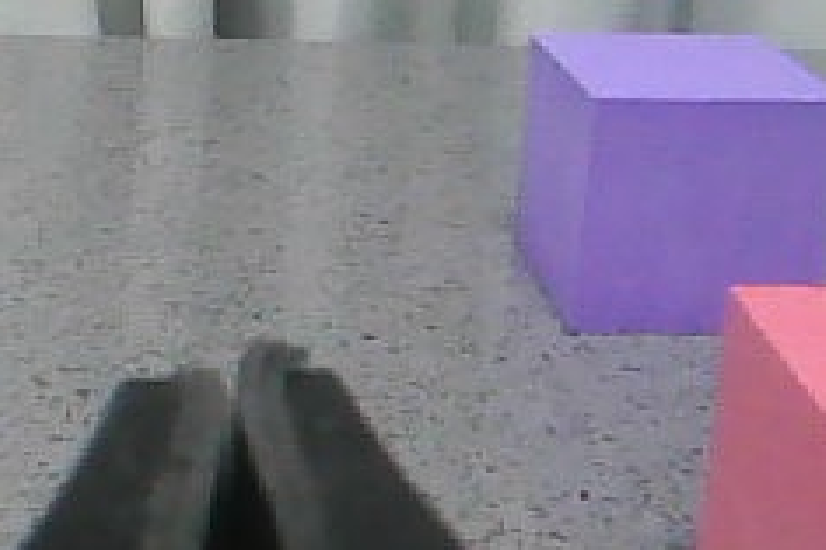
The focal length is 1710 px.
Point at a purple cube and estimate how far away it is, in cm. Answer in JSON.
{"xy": [684, 155], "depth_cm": 40.1}
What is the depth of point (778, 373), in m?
0.268
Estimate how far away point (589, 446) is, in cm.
35.8
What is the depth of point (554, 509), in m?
0.333
